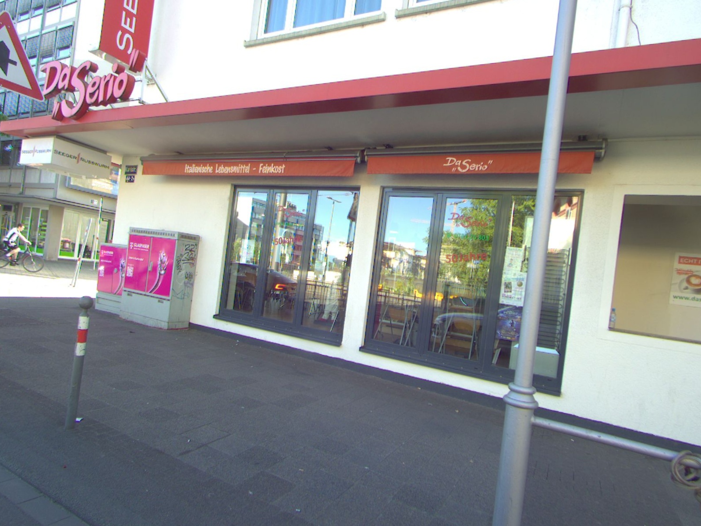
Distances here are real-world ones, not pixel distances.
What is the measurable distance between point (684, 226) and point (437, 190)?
3666mm

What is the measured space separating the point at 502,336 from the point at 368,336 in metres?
1.88

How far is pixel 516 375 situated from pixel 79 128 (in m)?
8.17

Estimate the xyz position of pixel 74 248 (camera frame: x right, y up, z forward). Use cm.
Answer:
(-1729, 84, 2666)

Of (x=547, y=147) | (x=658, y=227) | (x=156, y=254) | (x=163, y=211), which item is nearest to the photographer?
(x=547, y=147)

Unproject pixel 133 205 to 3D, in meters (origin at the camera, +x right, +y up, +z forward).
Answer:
(-4.65, 1.18, 9.18)

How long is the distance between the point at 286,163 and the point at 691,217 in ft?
19.8

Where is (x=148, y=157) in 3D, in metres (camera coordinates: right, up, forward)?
(-4.01, 2.01, 8.53)

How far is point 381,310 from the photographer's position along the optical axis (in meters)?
6.90

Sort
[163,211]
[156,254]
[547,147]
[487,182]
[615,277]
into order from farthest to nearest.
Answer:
[163,211]
[156,254]
[487,182]
[615,277]
[547,147]

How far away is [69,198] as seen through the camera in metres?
24.6

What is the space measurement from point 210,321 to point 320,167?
138 inches

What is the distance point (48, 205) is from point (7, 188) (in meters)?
5.68

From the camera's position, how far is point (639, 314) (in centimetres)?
658

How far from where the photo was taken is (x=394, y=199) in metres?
6.72

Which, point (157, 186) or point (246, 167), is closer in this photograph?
point (246, 167)

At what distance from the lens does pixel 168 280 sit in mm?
7734

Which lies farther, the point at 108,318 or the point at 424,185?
the point at 108,318

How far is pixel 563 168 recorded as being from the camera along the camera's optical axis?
6.73 feet

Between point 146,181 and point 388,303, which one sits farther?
point 146,181

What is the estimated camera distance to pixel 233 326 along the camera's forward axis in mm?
7621

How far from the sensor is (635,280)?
6.64m

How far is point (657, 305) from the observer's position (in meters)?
6.47
